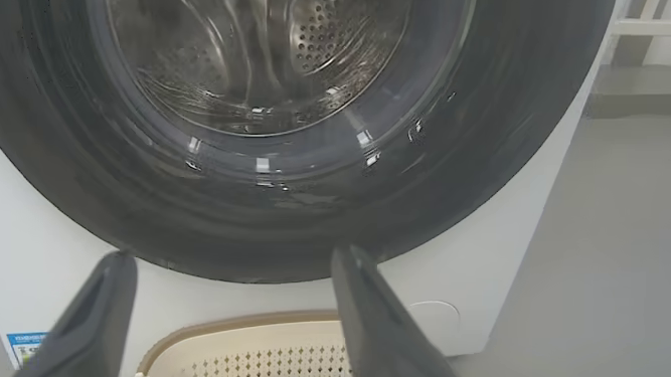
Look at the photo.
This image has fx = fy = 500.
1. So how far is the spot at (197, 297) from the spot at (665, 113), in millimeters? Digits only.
1435
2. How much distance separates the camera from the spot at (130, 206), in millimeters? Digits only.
401
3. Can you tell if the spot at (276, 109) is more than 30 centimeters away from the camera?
yep
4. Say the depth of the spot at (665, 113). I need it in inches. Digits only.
58.1
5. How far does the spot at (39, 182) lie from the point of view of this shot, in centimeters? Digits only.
36.2
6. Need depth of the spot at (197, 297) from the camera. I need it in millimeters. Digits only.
512
